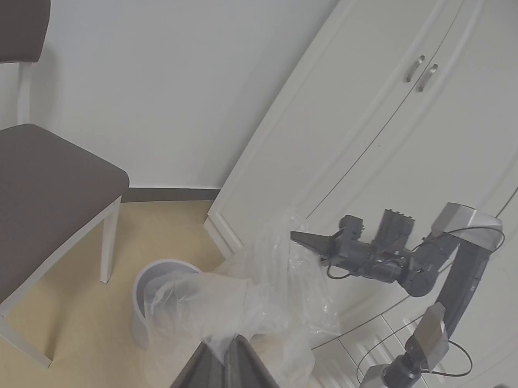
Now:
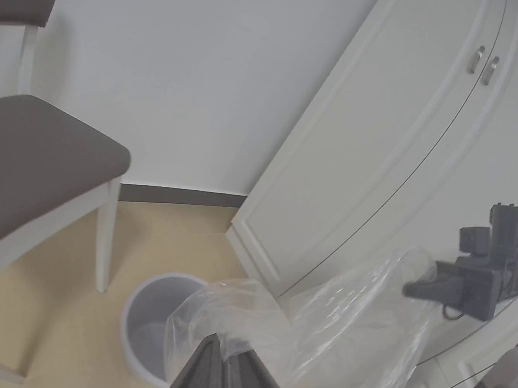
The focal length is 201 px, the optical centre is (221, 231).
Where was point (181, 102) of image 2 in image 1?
[157, 115]
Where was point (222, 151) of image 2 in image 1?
[195, 152]
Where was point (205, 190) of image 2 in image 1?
[183, 186]
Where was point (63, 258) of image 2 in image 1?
[68, 259]
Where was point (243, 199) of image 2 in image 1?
[216, 192]
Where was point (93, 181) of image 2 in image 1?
[108, 201]
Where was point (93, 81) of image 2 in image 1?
[80, 103]
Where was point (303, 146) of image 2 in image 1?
[263, 147]
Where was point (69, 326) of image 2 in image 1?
[83, 313]
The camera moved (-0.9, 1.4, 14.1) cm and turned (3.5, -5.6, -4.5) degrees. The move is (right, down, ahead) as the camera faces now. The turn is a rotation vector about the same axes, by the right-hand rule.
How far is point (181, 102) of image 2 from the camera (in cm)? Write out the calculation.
Match in image 1: (157, 115)
Lens distortion: too large to triangulate
Estimated depth ≈ 61.5 cm
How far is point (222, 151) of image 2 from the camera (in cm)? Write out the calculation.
Match in image 1: (195, 152)
Lens distortion: small
Corrected for the turn = (195, 152) rotated by (-3.5, 5.6, 4.5) degrees = (221, 165)
Disparity in y = 165 − 151 = 14 px
Pixels from centre = 165 − 231 = -66 px
Depth = (focal length × move down − pixels from centre × move ahead) / disparity = (201 × 1.4 − (-66) × 14.1) / 14 = (281.4 − (-930.6)) / 14 = 1212 / 14 = 86.6 cm
